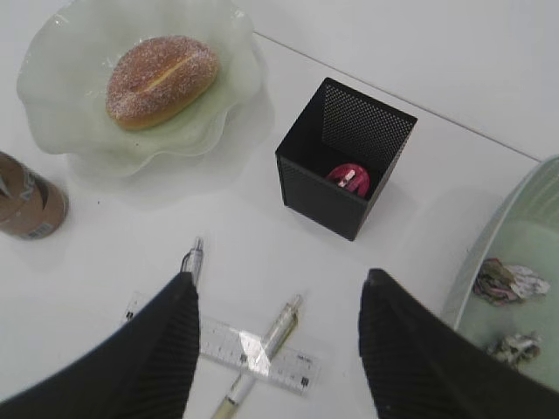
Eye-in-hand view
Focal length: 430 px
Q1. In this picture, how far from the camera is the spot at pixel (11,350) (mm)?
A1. The camera sees the spot at pixel (11,350) at a depth of 360 mm.

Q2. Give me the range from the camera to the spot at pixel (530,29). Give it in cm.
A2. The spot at pixel (530,29) appears at a camera distance of 43.4 cm.

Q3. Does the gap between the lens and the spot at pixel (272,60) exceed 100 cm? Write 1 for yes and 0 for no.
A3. 0

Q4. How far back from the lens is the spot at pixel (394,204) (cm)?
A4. The spot at pixel (394,204) is at a depth of 38.1 cm.

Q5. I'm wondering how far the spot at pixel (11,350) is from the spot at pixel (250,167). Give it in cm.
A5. The distance separating the spot at pixel (250,167) and the spot at pixel (11,350) is roughly 25.3 cm.

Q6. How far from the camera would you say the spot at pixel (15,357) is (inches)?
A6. The camera sees the spot at pixel (15,357) at a depth of 14.1 in.

